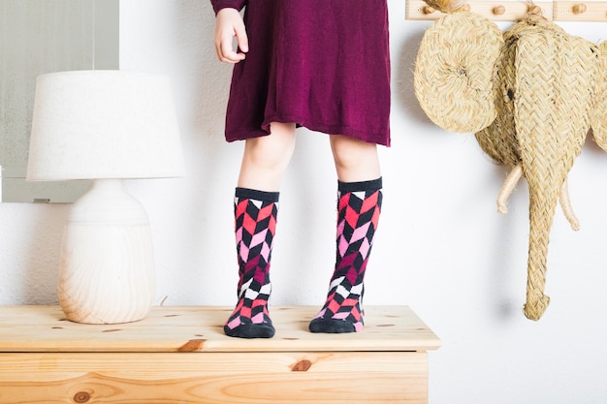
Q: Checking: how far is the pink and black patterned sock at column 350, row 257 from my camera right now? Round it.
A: 5 feet
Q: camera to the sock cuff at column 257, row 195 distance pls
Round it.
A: 5 feet
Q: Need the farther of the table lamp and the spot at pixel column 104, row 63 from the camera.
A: the spot at pixel column 104, row 63
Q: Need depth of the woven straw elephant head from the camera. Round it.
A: 6 feet
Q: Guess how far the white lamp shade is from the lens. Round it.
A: 5 feet
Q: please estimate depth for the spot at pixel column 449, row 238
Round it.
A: 6 feet
